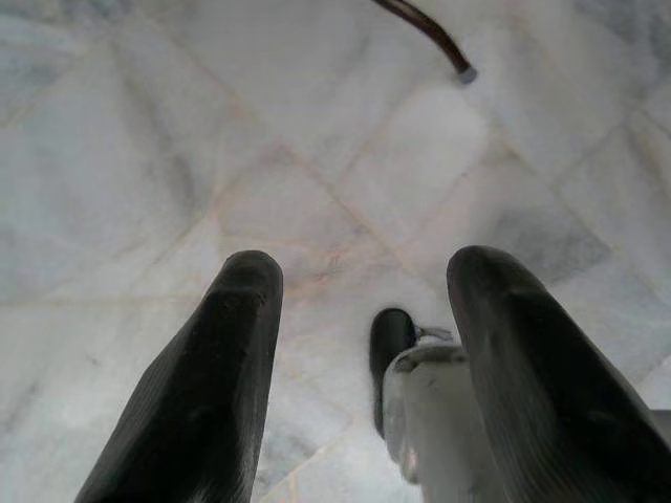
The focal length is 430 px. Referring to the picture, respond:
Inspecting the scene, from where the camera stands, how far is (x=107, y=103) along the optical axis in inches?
25.43

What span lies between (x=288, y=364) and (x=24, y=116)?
54.8 centimetres

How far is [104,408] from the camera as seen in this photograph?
24.71 inches

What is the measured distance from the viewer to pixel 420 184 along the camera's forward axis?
2.162ft

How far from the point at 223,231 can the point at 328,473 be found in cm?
39.2

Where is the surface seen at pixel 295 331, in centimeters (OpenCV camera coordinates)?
(-6.6, 11.9, 63.5)

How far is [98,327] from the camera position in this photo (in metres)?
0.630

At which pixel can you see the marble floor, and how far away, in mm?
(157, 157), 644 mm

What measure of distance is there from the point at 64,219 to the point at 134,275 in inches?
5.26

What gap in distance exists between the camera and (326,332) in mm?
637

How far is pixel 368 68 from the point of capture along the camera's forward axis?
66.7cm

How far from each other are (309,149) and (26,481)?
644mm

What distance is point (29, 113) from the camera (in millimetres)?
641

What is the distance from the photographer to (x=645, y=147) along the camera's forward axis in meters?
0.682

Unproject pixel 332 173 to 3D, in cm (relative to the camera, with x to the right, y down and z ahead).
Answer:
(-1.0, -12.1, 65.4)
